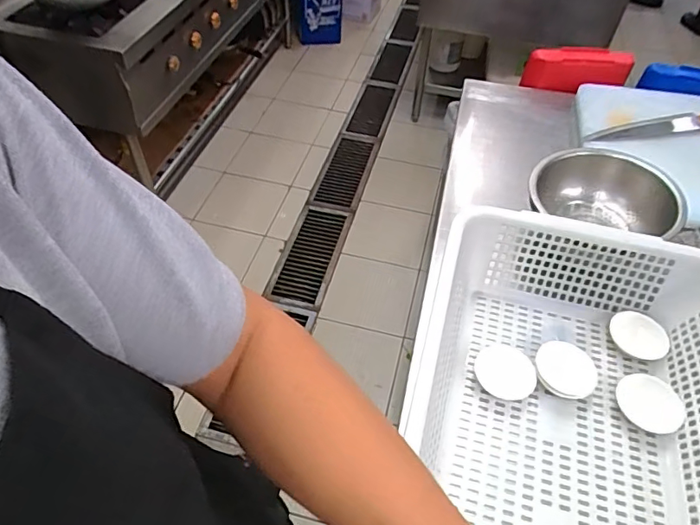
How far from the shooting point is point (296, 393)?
299 millimetres

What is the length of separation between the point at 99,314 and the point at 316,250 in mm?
1730

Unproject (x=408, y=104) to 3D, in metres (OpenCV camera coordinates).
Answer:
(0.302, -0.813, 2.597)

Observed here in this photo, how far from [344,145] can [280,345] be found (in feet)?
6.950

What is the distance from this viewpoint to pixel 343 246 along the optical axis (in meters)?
1.965

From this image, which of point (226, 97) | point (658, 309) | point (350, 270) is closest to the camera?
point (658, 309)

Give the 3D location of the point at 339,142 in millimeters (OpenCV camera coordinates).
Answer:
(-48, -563, 2367)

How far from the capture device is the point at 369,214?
6.801 ft

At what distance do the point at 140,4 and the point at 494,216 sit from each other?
4.556 ft

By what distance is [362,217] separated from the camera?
2.067 metres

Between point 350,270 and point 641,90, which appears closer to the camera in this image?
point 641,90

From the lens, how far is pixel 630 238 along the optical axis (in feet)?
2.064

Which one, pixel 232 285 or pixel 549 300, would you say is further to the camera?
pixel 549 300

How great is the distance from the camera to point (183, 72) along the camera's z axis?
1.653 meters

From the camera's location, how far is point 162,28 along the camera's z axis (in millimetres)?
1574

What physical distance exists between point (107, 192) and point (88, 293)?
2.08 inches

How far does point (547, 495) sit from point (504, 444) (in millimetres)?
66

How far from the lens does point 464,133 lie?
0.986 m

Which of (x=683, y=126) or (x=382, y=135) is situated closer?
(x=683, y=126)

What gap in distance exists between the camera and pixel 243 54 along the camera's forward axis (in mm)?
2415

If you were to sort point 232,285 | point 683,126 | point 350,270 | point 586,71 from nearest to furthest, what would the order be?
point 232,285 → point 683,126 → point 586,71 → point 350,270

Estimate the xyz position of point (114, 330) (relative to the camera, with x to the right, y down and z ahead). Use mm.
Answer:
(-115, 33, 248)

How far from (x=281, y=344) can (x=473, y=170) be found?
689 mm
